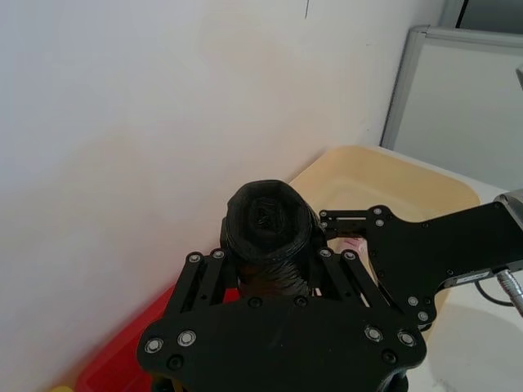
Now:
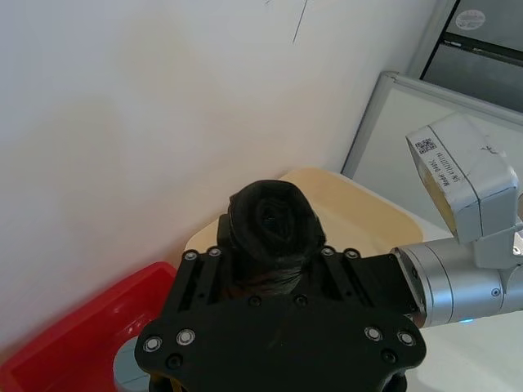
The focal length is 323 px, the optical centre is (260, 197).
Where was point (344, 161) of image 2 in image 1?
[382, 130]
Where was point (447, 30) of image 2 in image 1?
out of view
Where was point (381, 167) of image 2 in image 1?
[423, 132]
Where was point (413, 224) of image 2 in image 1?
[467, 189]
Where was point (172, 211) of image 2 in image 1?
[210, 212]
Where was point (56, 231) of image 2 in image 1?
[103, 249]
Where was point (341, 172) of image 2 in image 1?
[381, 143]
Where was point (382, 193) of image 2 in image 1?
[429, 159]
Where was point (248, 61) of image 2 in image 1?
[261, 49]
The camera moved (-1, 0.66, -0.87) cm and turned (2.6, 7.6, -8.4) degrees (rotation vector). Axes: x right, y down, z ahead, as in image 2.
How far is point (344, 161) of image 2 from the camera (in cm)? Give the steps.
Match in image 1: (382, 130)
Lens distortion: small
With the camera's turn undone = (382, 130) rotated by (-2.6, -7.6, 8.4) degrees = (341, 162)
Shift in x = 341 - 344 = -3 px, too small to triangulate
Depth by eye ≈ 95.8 cm
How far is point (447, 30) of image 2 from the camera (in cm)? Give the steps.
Match in image 1: out of view, so can't triangulate
Depth by eye ≈ 98.5 cm
